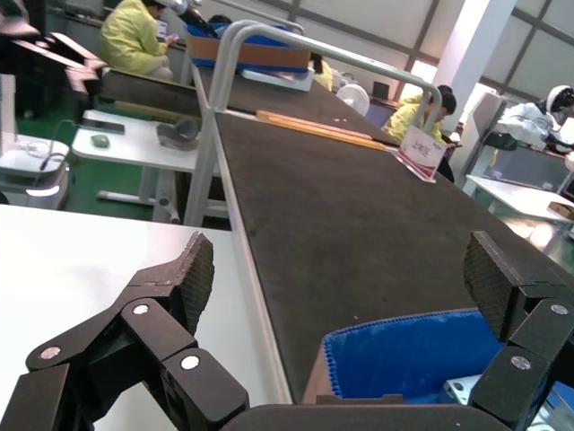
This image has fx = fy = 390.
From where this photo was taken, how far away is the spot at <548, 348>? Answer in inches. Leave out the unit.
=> 3.2
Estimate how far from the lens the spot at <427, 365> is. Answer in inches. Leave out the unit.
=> 12.4
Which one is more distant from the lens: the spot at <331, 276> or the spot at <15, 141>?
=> spot at <15, 141>
